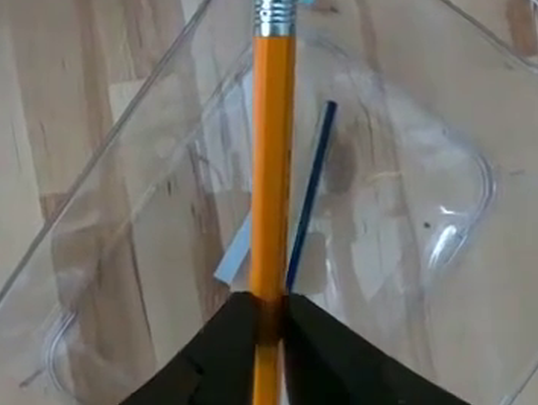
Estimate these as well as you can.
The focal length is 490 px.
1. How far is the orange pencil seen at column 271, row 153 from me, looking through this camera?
about 92 millimeters
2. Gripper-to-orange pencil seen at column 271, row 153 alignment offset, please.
3 millimeters left, then 38 millimeters up
